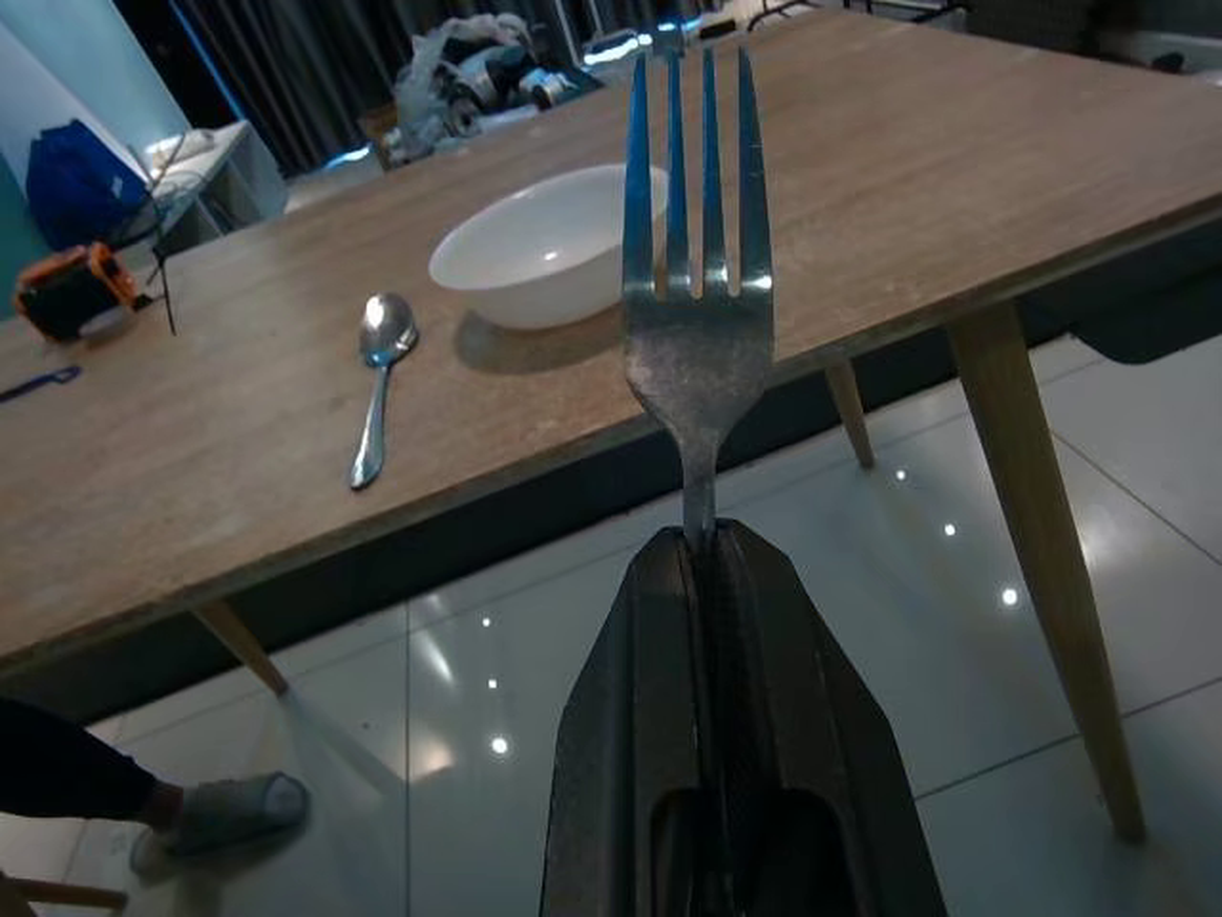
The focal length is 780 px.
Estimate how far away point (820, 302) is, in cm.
35.9
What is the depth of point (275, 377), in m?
0.494
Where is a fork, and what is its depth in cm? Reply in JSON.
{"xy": [697, 354], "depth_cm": 11.8}
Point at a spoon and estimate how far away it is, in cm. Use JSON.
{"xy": [388, 325], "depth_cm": 46.8}
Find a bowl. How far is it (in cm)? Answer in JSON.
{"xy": [516, 253], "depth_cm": 47.2}
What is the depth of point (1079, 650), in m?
0.580
